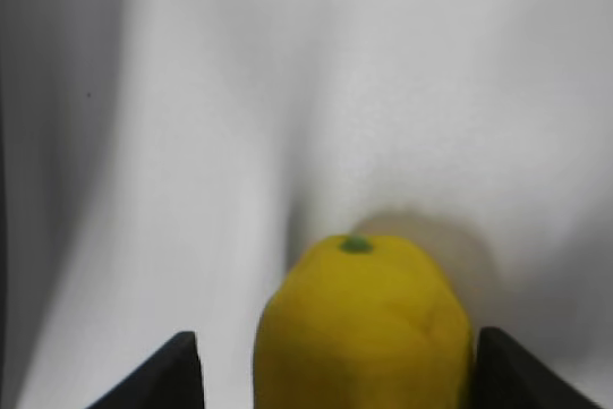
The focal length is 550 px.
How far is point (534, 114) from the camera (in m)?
0.11
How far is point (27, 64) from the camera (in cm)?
15.6
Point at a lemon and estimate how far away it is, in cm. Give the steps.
Pixel: (363, 350)
Opposite edges: (254, 389), (467, 389)
Size in pixels = 467 - 254 = 213 px
Physical size ≈ 4.2 cm
Depth = focal length × physical size / size in pixels = 550 × 4.2 / 213 = 10.8 cm
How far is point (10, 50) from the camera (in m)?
0.16
